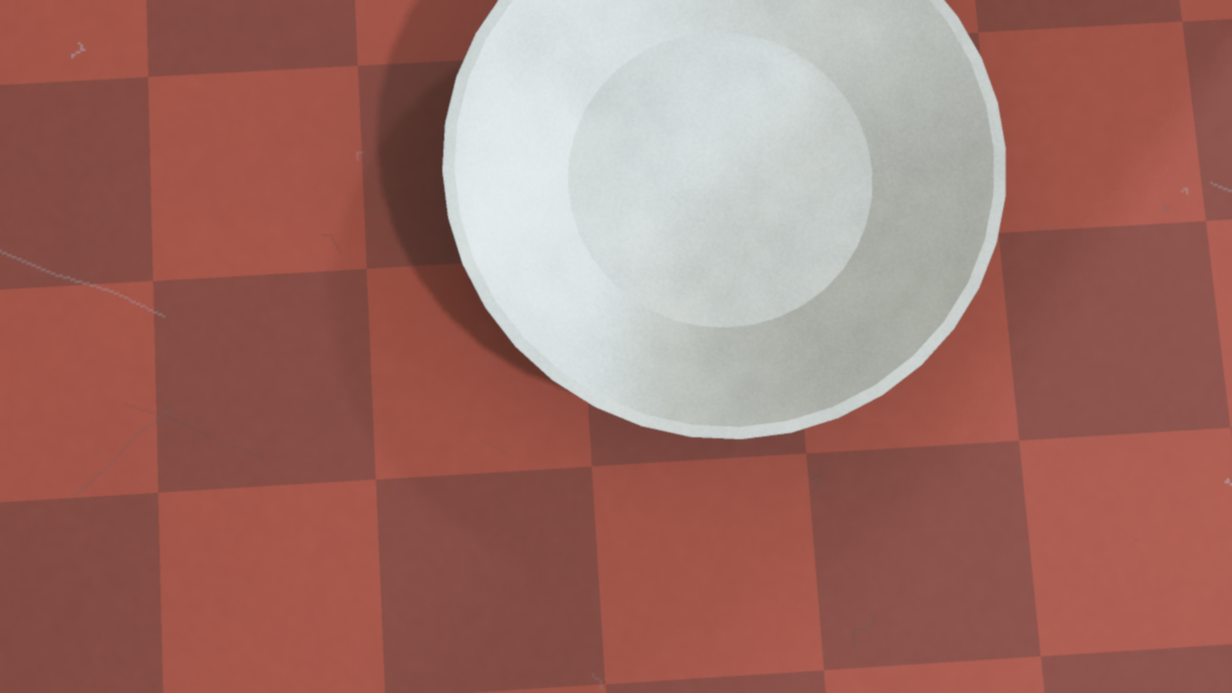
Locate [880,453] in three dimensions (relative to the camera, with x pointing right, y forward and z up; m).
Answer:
(0.068, 0.551, -0.028)

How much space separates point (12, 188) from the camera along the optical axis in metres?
0.558

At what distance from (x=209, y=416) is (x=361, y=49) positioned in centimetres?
10.6

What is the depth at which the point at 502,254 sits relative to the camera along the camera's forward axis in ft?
1.774

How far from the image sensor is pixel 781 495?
0.548 meters

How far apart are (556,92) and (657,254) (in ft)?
0.164

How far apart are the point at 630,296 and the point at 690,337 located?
19mm

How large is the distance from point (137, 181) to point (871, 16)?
19.7cm

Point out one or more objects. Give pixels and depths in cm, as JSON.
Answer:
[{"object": "plate", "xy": [725, 199], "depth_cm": 55.8}]

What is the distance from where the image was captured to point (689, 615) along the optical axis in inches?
21.32

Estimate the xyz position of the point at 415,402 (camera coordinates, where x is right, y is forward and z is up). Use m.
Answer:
(-0.052, 0.550, -0.015)

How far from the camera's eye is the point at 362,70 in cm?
56.7

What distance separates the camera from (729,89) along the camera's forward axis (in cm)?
56.4

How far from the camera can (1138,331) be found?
55.8cm

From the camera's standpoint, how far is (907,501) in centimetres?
54.8
